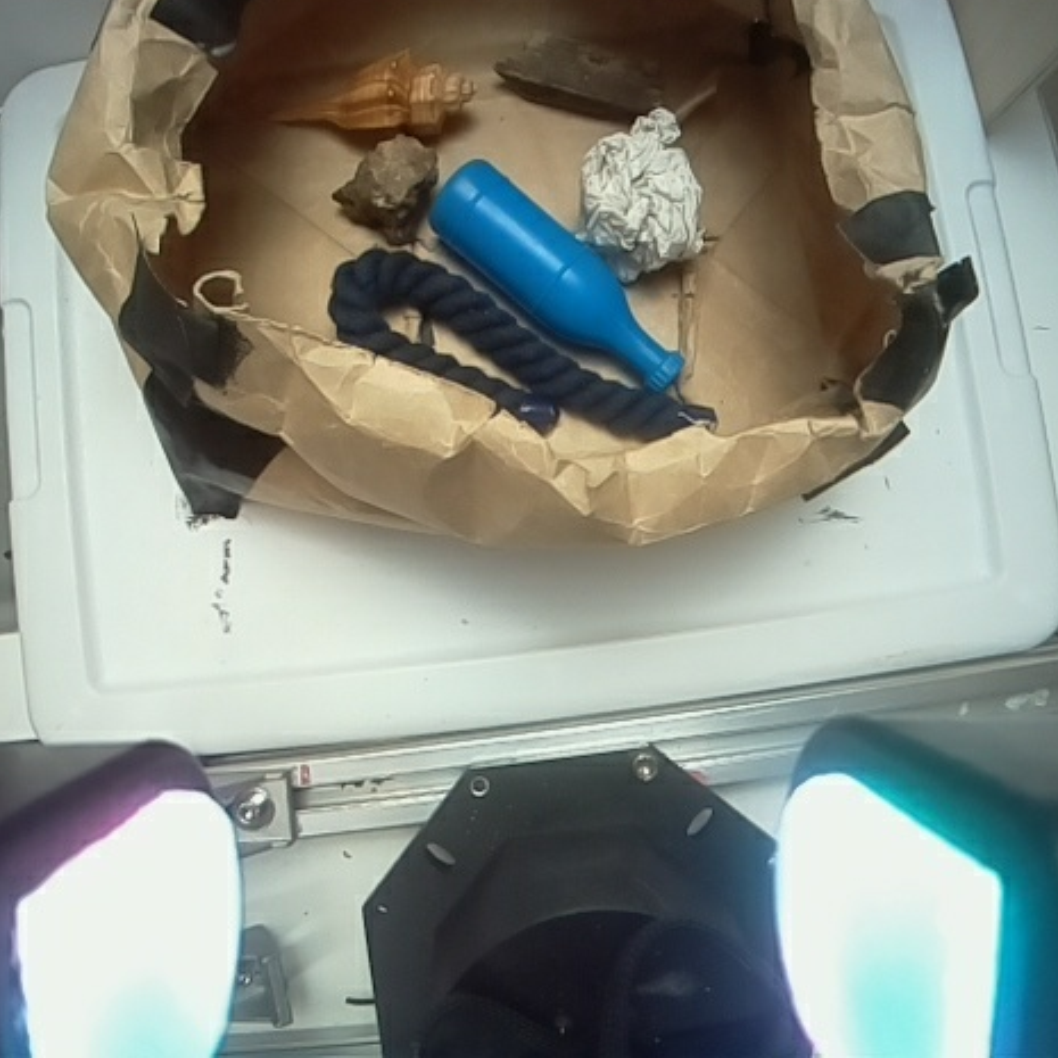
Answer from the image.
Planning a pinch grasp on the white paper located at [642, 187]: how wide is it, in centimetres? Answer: Somewhere near 4.3 cm.
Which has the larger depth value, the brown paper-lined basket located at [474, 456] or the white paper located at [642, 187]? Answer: The white paper is farther.
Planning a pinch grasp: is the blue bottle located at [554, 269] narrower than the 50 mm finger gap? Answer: yep
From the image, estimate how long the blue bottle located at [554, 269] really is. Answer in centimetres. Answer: I'd guess 11.4 cm.
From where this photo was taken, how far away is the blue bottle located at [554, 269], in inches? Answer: About 10.9 in from the camera.
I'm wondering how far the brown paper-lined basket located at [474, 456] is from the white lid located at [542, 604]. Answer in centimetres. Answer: I get 12.0 cm.
